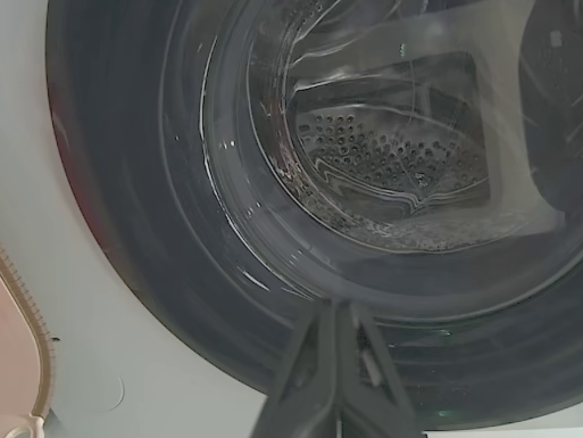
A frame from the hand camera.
<question>Estimate the distance from the camera to the spot at [134, 15]. Use centimetres.</question>
<answer>Seen from the camera, the spot at [134, 15] lies at a depth of 31.0 cm.</answer>
<question>Where along the depth axis is the spot at [139, 343], counting from the camera, in centimetres?</question>
<answer>The distance between the camera and the spot at [139, 343] comes out to 46.3 cm.</answer>
<question>Camera-to-spot at [118, 112] range, in centimetres?</question>
<answer>From where the picture was taken, the spot at [118, 112] is about 33.4 cm away.</answer>
<question>Check whether the distance from the camera to the spot at [88, 262] is below 20 cm.</question>
<answer>No</answer>
